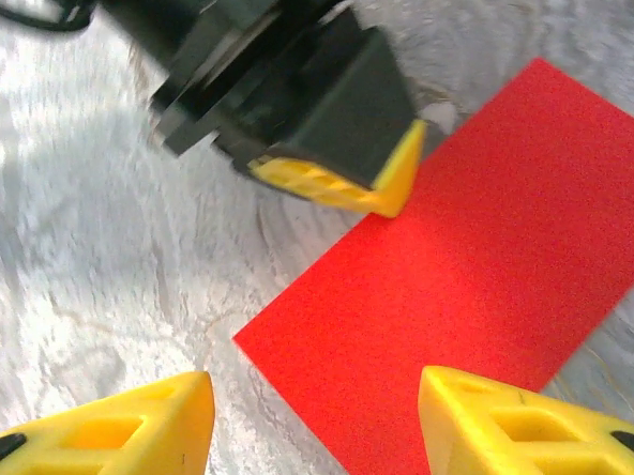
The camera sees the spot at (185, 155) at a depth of 10 inches.
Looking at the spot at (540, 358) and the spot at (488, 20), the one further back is the spot at (488, 20).
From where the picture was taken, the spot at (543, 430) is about 3 inches away.
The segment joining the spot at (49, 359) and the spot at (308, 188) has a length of 6 inches.
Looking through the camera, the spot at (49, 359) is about 8 inches away.
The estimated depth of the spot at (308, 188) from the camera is 6 inches.
